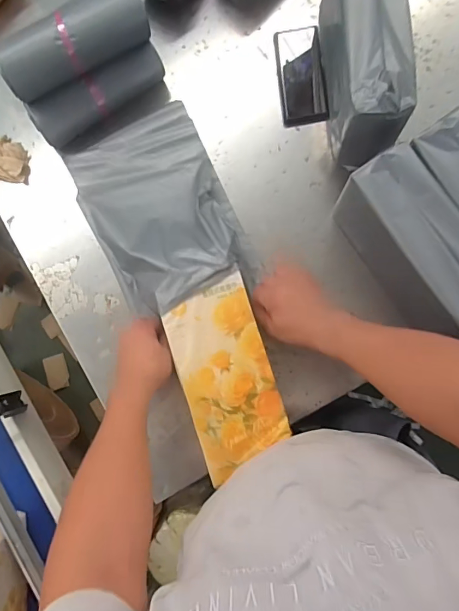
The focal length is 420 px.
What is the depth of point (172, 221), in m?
0.624
